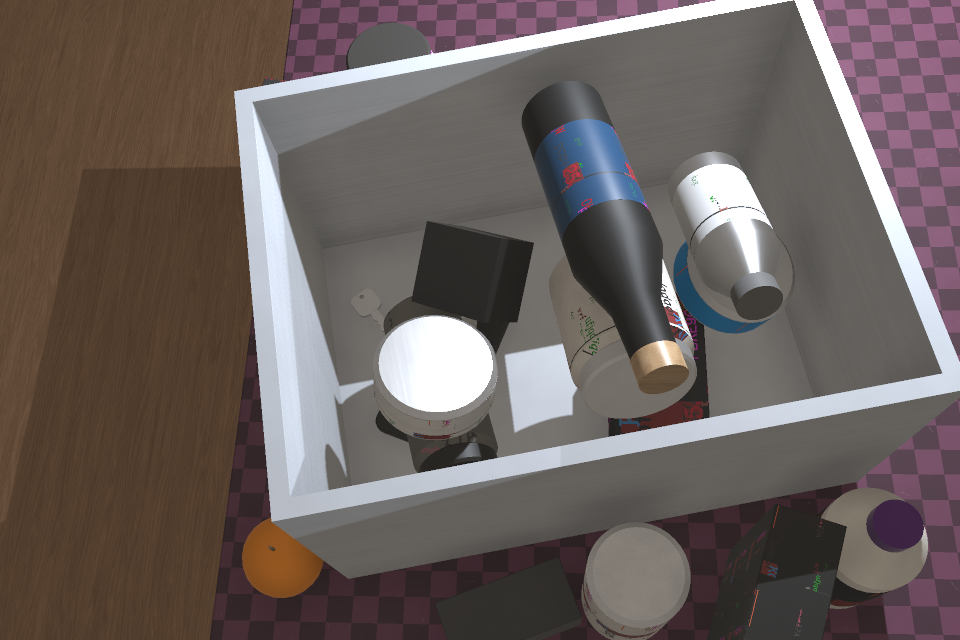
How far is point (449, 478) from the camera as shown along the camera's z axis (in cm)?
54.0

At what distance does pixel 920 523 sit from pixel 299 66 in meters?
0.679

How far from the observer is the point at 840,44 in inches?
35.52

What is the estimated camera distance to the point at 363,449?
776mm

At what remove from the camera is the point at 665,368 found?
543 mm

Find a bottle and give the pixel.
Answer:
[604, 224]

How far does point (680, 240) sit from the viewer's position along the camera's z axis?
830 mm

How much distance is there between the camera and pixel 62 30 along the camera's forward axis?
1882 mm

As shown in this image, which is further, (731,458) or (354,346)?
(354,346)

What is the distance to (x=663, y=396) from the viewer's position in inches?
25.33

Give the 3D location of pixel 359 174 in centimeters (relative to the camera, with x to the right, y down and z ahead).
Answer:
(-9.5, -11.5, 75.5)

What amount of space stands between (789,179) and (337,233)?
0.375 m

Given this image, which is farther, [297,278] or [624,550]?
[297,278]

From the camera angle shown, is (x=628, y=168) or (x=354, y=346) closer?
(x=628, y=168)

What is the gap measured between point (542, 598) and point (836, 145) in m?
0.367

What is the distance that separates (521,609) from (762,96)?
1.421 feet

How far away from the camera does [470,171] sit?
0.779 m

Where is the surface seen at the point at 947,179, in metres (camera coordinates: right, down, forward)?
(0.409, -0.123, 0.838)

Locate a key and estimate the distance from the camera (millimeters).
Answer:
(368, 306), 823 millimeters
